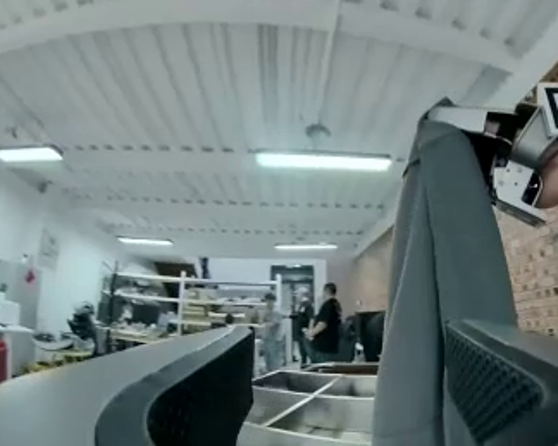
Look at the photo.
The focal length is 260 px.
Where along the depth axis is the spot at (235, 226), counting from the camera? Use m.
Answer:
It's about 4.99 m away.
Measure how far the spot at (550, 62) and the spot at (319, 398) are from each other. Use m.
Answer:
The distance is about 2.01 m.
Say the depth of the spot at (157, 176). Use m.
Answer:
3.57 m from the camera.
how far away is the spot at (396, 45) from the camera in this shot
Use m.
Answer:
It's about 1.40 m away.
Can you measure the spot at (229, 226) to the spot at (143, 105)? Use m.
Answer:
~2.98 m
